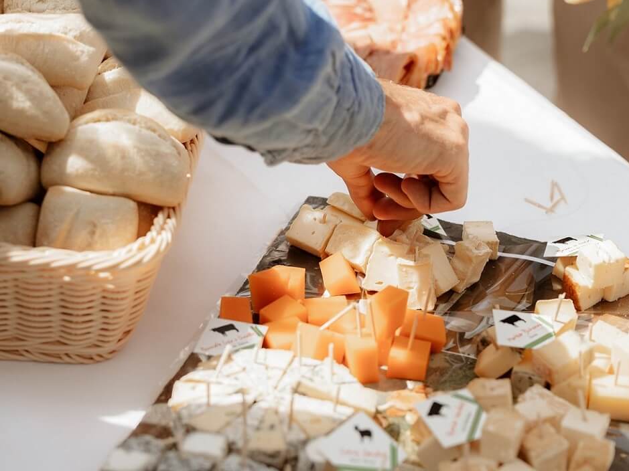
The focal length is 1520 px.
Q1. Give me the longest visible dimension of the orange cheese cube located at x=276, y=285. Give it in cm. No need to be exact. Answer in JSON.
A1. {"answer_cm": 3}

